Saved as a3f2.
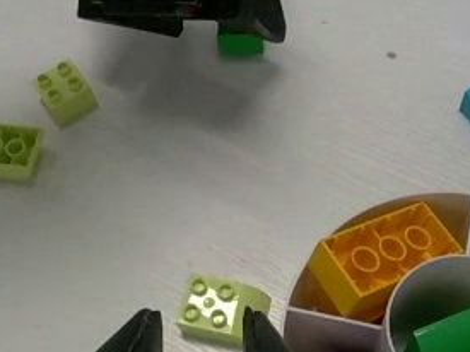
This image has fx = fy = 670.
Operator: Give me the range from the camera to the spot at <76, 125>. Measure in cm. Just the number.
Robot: 47.5
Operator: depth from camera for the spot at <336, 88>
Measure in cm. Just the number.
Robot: 46.7
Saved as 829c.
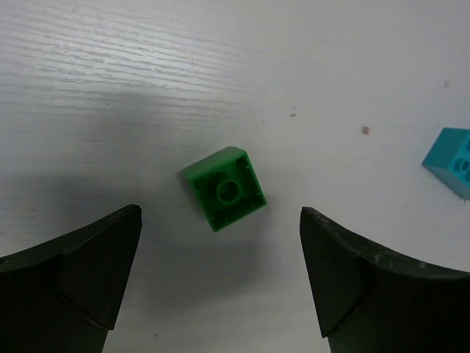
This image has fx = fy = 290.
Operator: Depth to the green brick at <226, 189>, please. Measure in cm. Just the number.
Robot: 15.0
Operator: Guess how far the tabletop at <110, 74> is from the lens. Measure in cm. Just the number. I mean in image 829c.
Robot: 13.5
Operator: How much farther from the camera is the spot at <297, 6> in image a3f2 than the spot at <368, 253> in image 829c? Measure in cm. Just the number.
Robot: 42.2
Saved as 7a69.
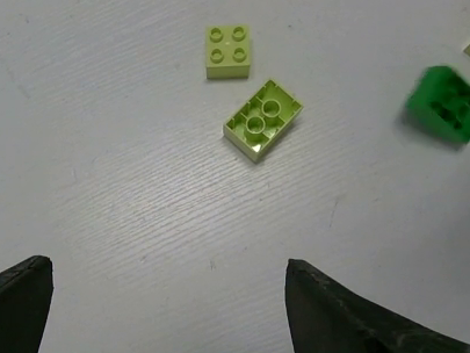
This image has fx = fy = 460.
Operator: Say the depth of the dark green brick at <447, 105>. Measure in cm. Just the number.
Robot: 31.0
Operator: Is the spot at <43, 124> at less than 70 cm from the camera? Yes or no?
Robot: yes
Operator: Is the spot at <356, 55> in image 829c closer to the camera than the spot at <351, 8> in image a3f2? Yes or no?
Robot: yes
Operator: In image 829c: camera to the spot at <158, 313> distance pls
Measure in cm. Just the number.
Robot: 17.4
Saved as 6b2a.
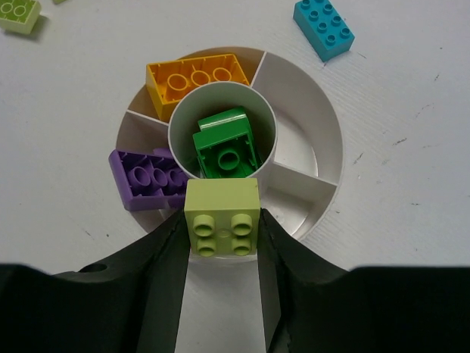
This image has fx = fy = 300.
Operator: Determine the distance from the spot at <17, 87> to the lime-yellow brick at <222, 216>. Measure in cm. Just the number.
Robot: 31.9
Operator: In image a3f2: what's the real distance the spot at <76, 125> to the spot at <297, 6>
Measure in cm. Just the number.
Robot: 18.4
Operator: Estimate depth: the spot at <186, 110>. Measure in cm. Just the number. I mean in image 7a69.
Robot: 34.4
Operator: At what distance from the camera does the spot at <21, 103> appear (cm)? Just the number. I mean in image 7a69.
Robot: 34.1
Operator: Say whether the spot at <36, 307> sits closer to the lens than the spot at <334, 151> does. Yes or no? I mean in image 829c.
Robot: yes
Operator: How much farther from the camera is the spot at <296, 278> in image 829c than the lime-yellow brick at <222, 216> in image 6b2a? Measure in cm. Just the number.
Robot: 7.0
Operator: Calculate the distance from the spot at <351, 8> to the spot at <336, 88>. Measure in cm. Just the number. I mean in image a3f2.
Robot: 7.2
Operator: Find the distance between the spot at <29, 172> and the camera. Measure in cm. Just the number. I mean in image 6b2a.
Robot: 29.6
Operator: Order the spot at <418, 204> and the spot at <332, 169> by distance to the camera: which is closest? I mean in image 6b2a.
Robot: spot at <332, 169>
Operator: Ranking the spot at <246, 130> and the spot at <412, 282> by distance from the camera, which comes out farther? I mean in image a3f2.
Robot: spot at <246, 130>
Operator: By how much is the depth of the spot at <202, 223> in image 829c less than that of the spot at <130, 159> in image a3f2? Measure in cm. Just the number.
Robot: 28.6
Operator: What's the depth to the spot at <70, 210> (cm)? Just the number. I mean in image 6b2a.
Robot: 28.4
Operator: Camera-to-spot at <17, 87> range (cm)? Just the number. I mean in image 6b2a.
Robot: 32.1
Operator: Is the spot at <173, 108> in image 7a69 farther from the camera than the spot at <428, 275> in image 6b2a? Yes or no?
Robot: yes
